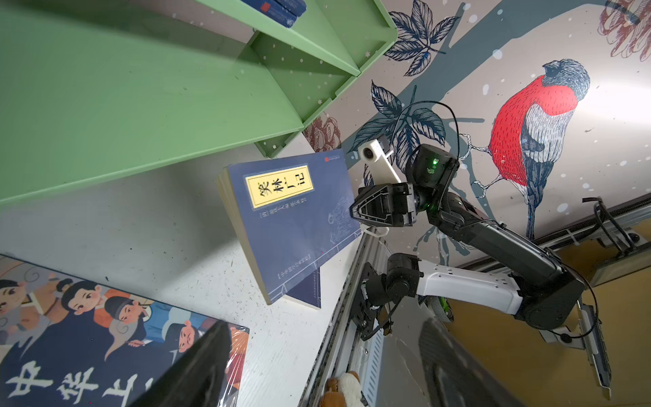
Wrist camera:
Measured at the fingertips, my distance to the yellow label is 18.9 centimetres.
